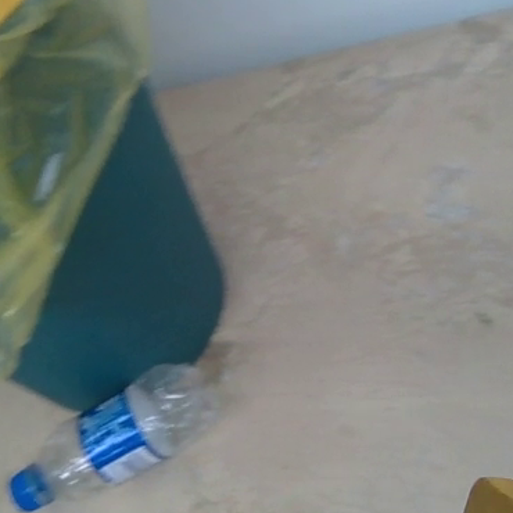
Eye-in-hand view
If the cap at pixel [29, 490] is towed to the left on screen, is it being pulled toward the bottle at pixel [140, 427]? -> no
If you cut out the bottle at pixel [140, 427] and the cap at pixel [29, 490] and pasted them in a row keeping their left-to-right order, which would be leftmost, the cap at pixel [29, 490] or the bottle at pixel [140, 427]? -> the cap
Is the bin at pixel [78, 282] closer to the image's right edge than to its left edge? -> no
